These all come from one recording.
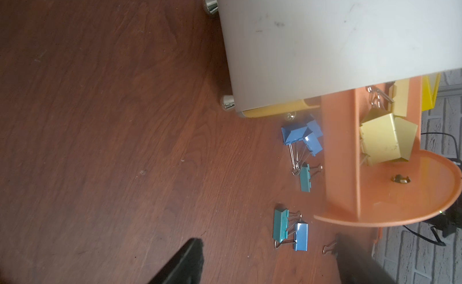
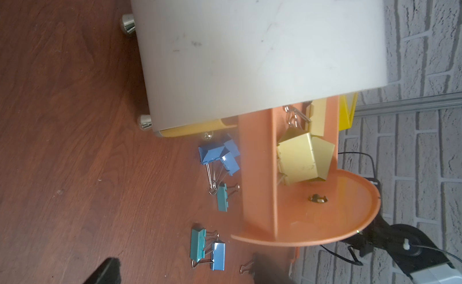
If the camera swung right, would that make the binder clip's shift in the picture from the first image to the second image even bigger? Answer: yes
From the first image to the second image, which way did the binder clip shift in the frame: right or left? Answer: left
